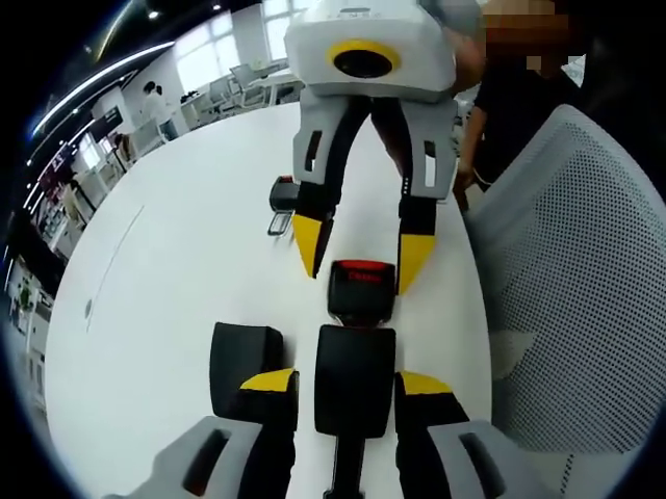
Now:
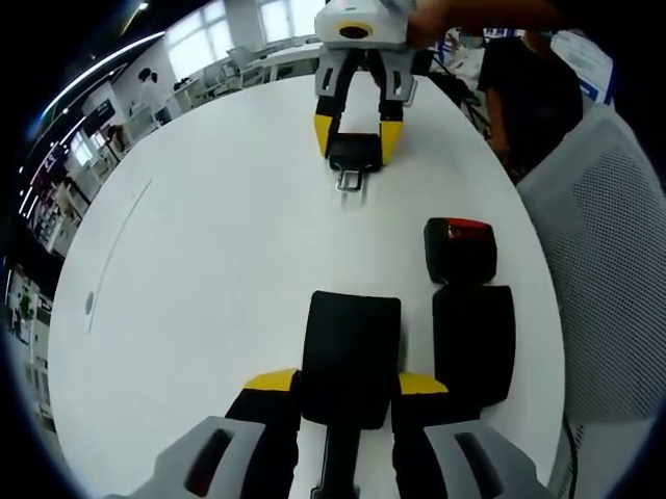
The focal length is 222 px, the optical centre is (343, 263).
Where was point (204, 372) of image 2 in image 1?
[166, 364]
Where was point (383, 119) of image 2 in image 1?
moved
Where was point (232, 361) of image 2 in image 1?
[185, 357]
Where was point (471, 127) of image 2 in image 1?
hidden
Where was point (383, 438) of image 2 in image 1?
hidden
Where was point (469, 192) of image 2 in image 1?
hidden
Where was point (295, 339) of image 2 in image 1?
hidden
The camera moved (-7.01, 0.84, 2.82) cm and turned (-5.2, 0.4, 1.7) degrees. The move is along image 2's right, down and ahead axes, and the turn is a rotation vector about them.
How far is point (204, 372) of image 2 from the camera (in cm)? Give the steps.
Match in image 1: (166, 364)
Lens distortion: too large to triangulate
Estimated depth ≈ 13.6 cm
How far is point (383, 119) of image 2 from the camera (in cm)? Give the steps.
Match in image 1: it moved, so can't triangulate
Estimated depth ≈ 17.9 cm
